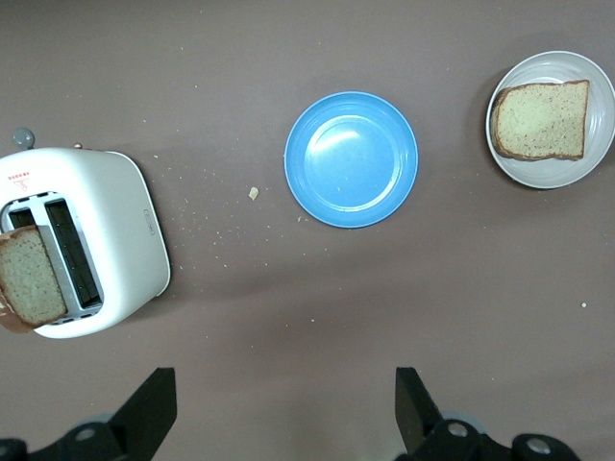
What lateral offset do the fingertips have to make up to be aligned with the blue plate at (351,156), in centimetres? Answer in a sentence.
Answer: Lining my fingers up with the blue plate takes a sideways move of 7.1 centimeters right.
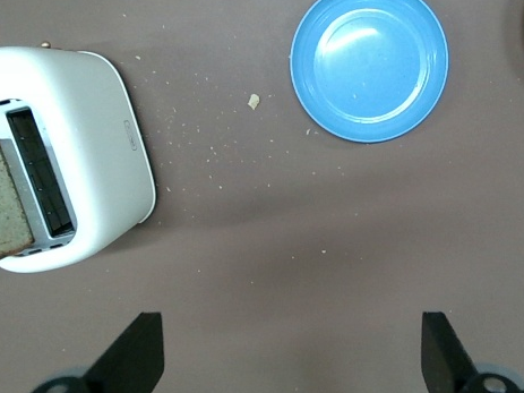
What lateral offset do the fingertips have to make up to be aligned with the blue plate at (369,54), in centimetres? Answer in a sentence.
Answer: Lining my fingers up with the blue plate takes a sideways move of 7.1 centimeters right.
